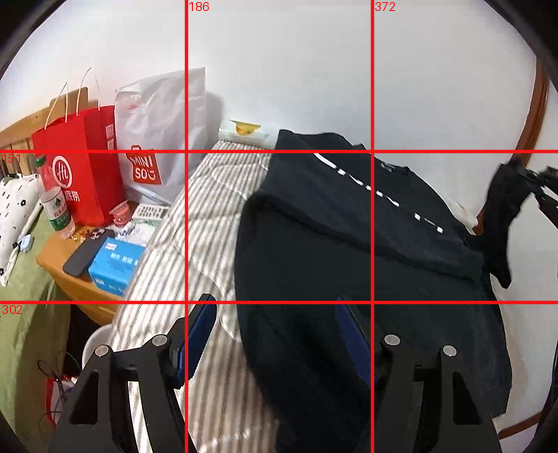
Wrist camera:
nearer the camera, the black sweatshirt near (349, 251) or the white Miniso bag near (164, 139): The black sweatshirt.
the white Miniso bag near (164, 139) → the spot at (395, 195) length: 20.6 inches.
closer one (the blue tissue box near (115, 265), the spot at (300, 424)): The spot at (300, 424).
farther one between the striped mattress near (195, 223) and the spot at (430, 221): The spot at (430, 221).
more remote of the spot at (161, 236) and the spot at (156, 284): The spot at (161, 236).
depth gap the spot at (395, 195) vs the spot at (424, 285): 6.8 inches.
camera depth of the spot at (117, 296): 11.9 inches.
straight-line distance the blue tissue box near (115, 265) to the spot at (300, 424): 14.0 inches.
